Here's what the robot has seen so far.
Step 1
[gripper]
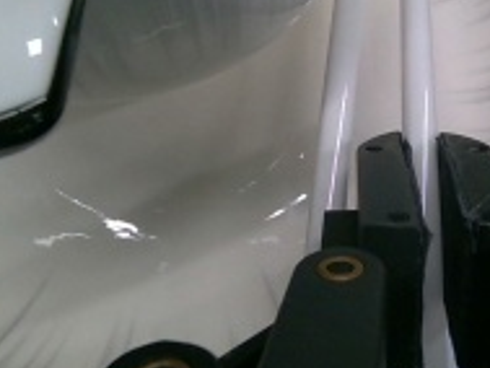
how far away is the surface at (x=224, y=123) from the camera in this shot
146mm
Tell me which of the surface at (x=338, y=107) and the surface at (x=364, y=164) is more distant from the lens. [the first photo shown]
the surface at (x=338, y=107)
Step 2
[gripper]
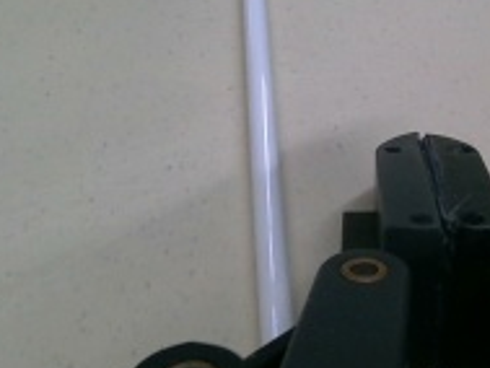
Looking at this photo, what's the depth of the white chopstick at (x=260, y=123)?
112mm
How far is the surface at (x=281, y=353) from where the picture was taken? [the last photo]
66mm
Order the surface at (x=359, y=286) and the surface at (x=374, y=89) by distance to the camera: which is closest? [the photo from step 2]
the surface at (x=359, y=286)
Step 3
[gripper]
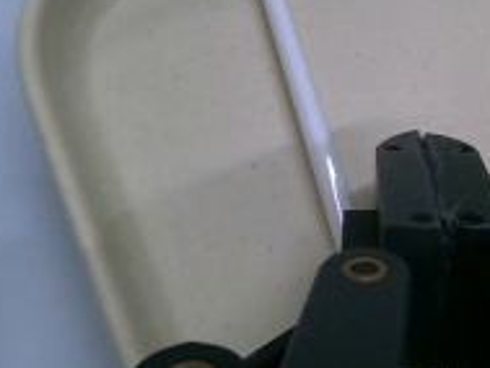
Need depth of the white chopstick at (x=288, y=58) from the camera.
114mm
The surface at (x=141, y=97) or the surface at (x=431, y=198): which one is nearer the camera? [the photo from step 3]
the surface at (x=431, y=198)
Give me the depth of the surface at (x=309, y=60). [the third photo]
115mm
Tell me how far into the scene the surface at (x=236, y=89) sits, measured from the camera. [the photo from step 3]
111mm
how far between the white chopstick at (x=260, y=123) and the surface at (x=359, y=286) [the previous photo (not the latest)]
51mm
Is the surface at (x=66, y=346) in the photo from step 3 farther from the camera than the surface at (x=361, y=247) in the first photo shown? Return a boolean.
true
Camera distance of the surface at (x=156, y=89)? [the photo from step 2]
111mm
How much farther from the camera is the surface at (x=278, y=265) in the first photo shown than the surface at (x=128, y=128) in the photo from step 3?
27mm
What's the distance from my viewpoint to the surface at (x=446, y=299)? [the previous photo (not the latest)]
73mm
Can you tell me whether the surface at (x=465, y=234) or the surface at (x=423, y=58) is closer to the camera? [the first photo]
the surface at (x=465, y=234)
